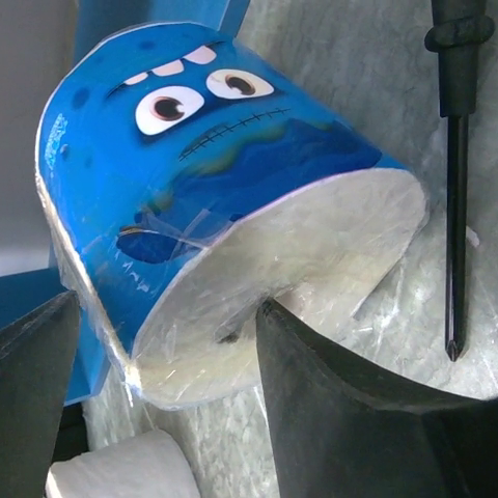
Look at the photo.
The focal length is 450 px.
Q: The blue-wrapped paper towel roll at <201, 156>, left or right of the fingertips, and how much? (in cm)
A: Looks like 1.1cm right.
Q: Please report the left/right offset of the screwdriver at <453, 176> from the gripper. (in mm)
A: My estimate is 90mm right.
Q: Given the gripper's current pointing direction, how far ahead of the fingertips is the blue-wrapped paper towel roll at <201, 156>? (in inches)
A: Roughly 0.5in ahead of the tips.
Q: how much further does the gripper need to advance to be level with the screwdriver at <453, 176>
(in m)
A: About 0.025m along the axis.
